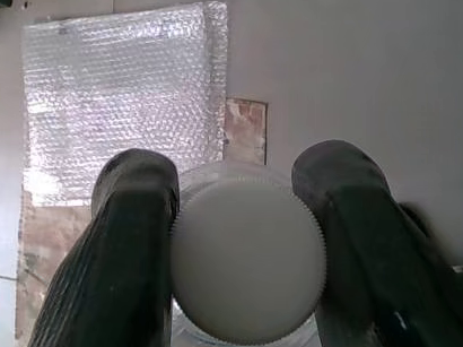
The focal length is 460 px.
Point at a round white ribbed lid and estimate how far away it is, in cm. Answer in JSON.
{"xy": [249, 248], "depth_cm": 7.6}
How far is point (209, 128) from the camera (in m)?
0.663
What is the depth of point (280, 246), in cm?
7.6
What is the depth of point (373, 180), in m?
0.078
